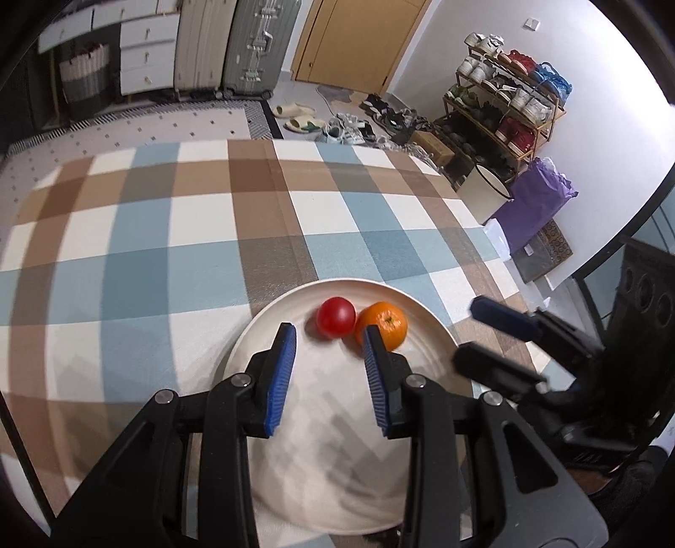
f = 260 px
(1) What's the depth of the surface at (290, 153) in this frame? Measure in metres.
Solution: 0.373
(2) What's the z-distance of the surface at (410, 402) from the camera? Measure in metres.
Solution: 0.073
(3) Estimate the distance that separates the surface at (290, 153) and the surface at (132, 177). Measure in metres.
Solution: 0.238
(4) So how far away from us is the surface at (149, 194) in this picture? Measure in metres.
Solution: 0.248
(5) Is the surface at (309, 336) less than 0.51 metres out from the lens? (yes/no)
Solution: yes
